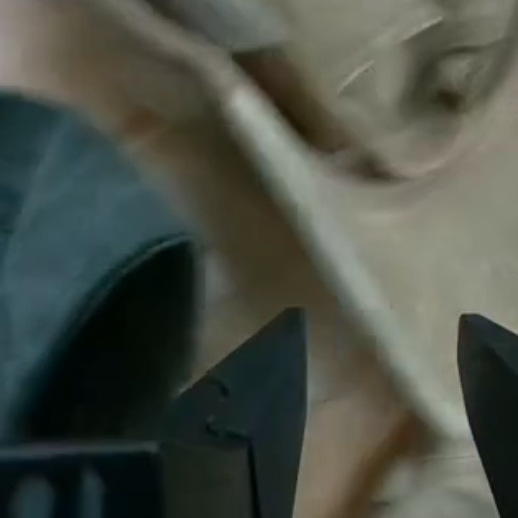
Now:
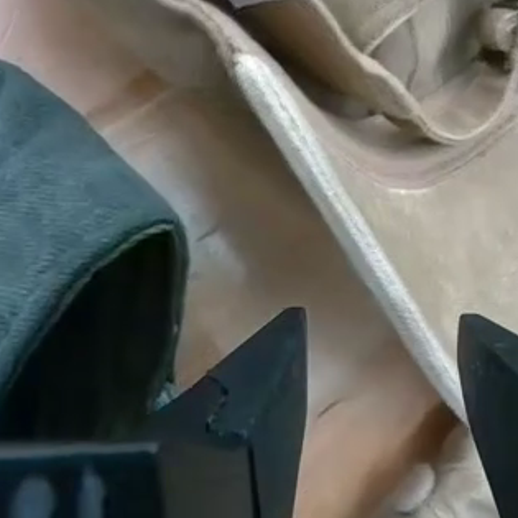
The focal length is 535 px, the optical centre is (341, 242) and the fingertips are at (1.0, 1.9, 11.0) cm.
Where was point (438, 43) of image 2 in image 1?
[398, 88]
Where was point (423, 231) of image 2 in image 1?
[394, 251]
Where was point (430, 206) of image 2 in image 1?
[399, 229]
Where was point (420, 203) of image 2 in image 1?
[390, 226]
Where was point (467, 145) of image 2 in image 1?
[430, 176]
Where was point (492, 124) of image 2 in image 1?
[451, 157]
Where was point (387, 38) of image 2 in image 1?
[351, 84]
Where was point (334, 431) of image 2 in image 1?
[322, 430]
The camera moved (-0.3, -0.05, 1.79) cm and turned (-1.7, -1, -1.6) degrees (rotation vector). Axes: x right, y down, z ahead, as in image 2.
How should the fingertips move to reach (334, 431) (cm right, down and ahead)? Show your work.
Same point in image 1: (322, 430)
Lens distortion: small
Without the rotation = (322, 430) rotated by (1.7, 1, 1.6) degrees = (327, 412)
Shift in y = 412 − 431 = -19 px
Pixels from centre = 412 − 242 = 170 px
Depth = (focal length × move down − pixels from centre × move ahead) ÷ shift = (535 × (-0.05) − 170 × 1.79) ÷ (-19) = (-26.75 − 304.3) ÷ (-19) = -331.05 ÷ (-19) = 17.4 cm
Right of the camera = (x − centre x) × depth ÷ focal length = (334 − 341) × 17.4 ÷ 535 = -0.2 cm
Down from the camera = (y − centre y) × depth ÷ focal length = (431 − 242) × 17.4 ÷ 535 = 6.1 cm
From the fingertips = (right, down, depth) − fingertips = (-0.2, 6.1, 17.4) − (1.0, 1.9, 11.0) = (-1.2, 4.2, 6.4) cm
Between the fingers? no
